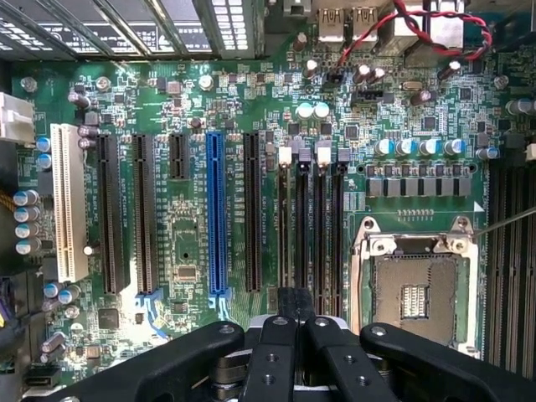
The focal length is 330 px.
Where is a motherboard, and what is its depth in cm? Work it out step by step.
Location: (202, 186)
Edges: (20, 214), (488, 185)
Size in pixels = sqrt((488 - 20)^2 + (214 - 185)^2) = 469 px
True size: about 27.3 cm
Distance = focal length * true size / size in pixels = 330 * 27.3 / 469 = 19.2 cm
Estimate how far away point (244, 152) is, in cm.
18.9
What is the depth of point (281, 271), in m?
0.196
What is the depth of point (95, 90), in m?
0.189
